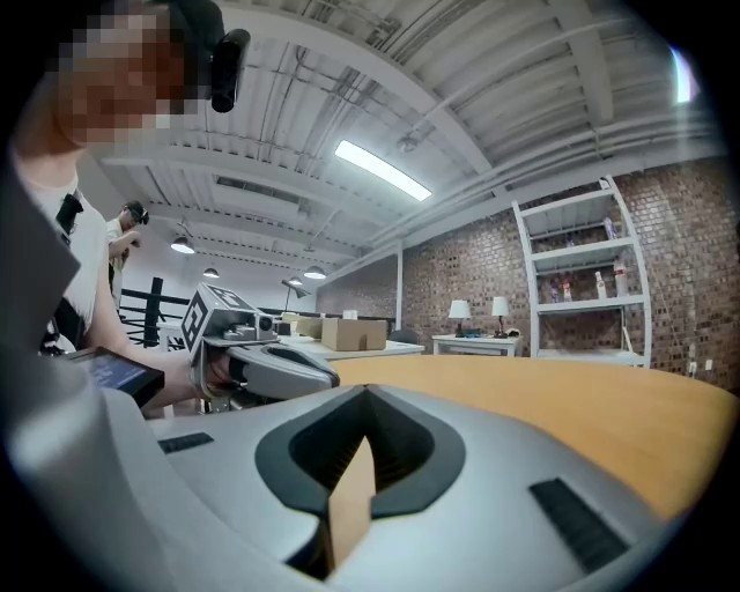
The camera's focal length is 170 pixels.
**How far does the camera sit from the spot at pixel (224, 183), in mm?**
Roughly 2034 millimetres from the viewpoint.

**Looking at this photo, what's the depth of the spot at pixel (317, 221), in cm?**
It's roughly 321.1 centimetres from the lens.

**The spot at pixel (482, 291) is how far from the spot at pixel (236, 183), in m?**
~3.944 metres

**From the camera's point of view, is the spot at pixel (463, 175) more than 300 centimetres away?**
nope

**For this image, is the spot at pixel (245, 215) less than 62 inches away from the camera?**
nope

